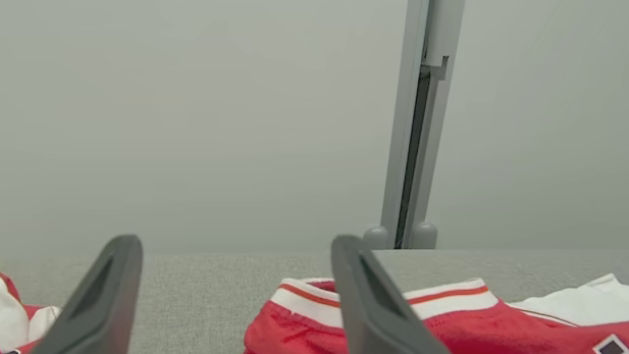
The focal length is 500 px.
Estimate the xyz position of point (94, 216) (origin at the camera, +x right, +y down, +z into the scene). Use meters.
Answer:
(-0.348, 0.061, 0.761)

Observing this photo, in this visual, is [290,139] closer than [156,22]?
No

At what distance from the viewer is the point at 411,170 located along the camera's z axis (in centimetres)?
85.0

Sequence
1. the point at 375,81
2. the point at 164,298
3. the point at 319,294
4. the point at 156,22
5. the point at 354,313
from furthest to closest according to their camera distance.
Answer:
the point at 375,81
the point at 156,22
the point at 164,298
the point at 319,294
the point at 354,313

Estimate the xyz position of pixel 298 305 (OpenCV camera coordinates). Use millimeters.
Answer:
(-9, 75, 286)

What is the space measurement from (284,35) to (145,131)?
24.3 centimetres

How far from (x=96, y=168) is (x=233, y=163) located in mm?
211

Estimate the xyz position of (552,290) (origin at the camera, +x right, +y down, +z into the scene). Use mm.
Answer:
(197, 95, 430)

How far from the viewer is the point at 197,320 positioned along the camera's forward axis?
350 mm

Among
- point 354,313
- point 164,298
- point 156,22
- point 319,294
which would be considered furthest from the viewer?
point 156,22

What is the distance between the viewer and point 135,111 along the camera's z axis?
727mm

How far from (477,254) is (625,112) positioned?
0.50 meters

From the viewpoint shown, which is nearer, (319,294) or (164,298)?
(319,294)

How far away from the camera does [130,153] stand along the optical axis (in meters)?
0.74

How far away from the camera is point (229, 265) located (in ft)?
1.47

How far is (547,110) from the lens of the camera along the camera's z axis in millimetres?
829

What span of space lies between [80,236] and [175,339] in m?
0.52

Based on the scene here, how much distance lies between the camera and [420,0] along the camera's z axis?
0.75 metres

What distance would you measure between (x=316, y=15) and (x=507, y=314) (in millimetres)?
555

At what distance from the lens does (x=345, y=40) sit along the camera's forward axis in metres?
0.74

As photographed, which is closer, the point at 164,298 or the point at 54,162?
the point at 164,298

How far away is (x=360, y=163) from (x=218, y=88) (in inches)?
9.61

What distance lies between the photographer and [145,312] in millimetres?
356
